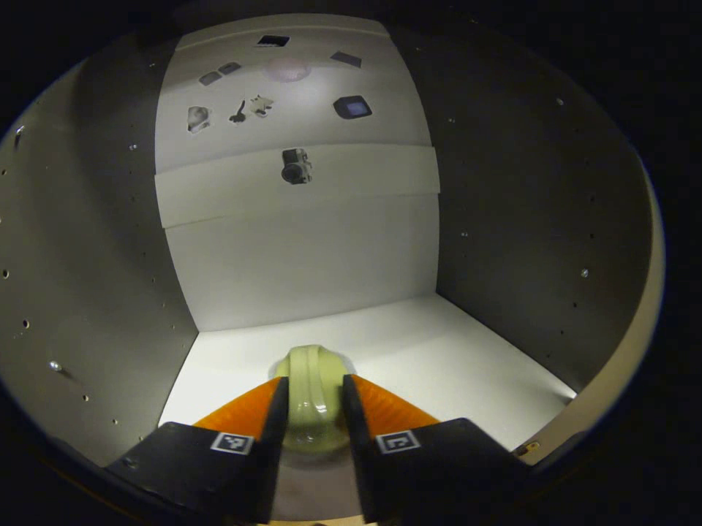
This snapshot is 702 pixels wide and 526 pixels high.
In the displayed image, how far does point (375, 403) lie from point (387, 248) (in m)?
0.238

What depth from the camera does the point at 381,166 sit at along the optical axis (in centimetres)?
27.3

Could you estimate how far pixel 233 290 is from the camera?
0.262 meters

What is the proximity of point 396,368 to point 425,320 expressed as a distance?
10.4 centimetres

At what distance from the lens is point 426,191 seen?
0.302 metres

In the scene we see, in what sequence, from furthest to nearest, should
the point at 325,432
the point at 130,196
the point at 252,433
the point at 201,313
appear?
the point at 201,313
the point at 130,196
the point at 325,432
the point at 252,433

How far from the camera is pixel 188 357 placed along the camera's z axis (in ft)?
0.691

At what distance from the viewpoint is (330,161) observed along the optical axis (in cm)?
25.2

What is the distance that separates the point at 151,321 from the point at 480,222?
0.375m

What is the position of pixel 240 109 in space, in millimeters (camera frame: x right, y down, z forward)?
(-123, -214, 202)

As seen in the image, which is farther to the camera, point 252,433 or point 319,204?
point 319,204

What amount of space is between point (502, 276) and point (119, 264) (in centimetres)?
37.7

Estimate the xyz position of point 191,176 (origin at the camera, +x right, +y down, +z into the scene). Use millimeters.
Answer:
(-175, -114, 202)

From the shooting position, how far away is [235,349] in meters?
0.241

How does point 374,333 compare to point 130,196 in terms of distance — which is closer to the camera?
point 130,196

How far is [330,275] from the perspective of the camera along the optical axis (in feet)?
0.976

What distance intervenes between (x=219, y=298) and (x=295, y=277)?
10.4 centimetres

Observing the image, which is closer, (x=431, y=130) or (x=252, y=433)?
(x=252, y=433)

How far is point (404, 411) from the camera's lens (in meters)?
0.088

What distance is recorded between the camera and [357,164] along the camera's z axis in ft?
0.862

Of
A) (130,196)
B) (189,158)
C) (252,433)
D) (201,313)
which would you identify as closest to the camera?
(252,433)

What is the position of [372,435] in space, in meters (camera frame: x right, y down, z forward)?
(0.012, 0.076, 0.067)

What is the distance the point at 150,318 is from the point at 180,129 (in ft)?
0.829
